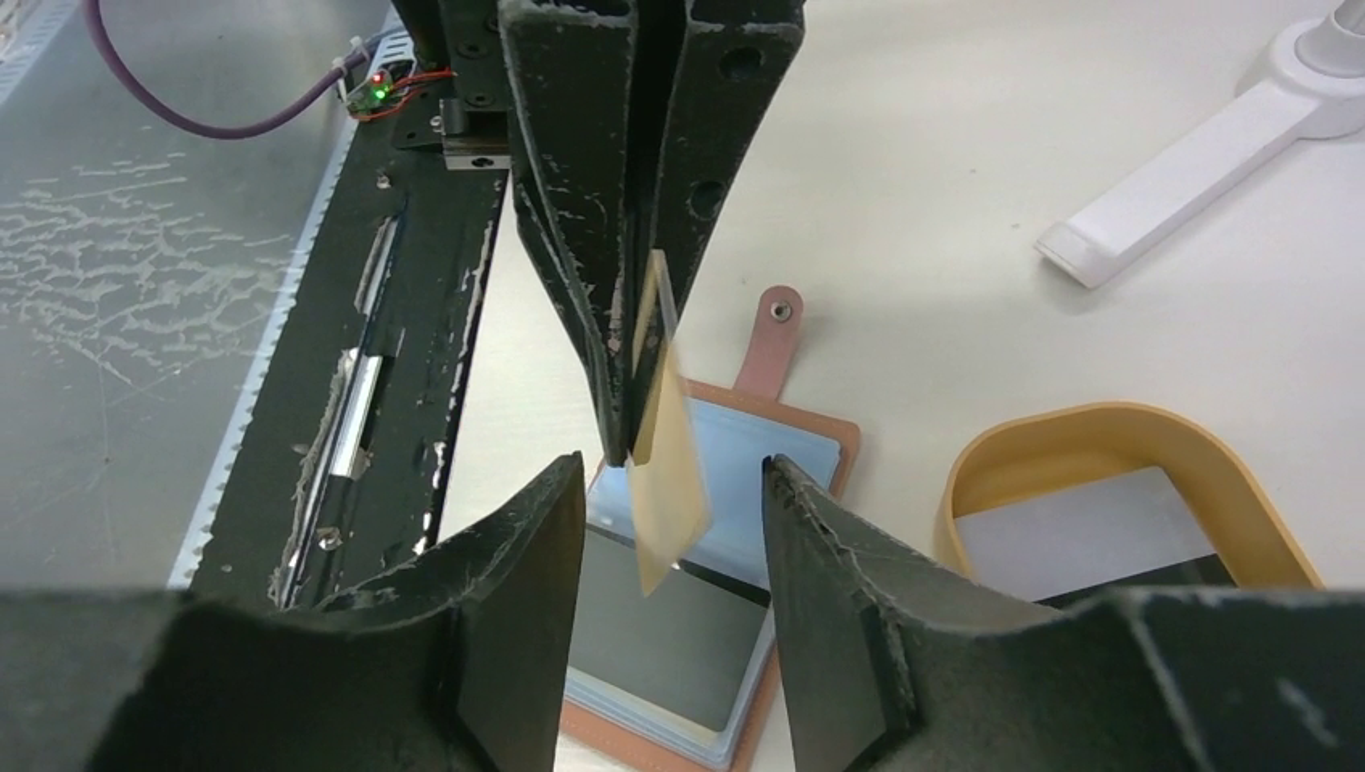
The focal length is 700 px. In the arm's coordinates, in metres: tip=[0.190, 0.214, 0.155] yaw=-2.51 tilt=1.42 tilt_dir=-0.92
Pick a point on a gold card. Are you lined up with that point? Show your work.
Gold card: at (655, 491)
Spot straight below the gripper: (727, 611)
Offset right in the picture ≈ -0.010 m
Offset up in the picture ≈ 0.008 m
Picture right, in the arm's axes = (cos(yaw), sin(yaw)) = (cos(-2.51), sin(-2.51)) = (-0.807, -0.590)
Picture up, in the arm's axes = (-sin(yaw), cos(yaw)) = (0.590, -0.807)
Move = offset right × picture right + offset up × picture up = -0.010 × (-0.807, -0.590) + 0.008 × (0.590, -0.807) = (0.013, -0.001) m
Goal = tip + move = (0.190, 0.214) + (0.013, -0.001) = (0.203, 0.213) m
Length of the move = √(0.013² + (-0.001)²) = 0.013 m
Lined up (within 0.02 m)? 0.013 < 0.02, so yes
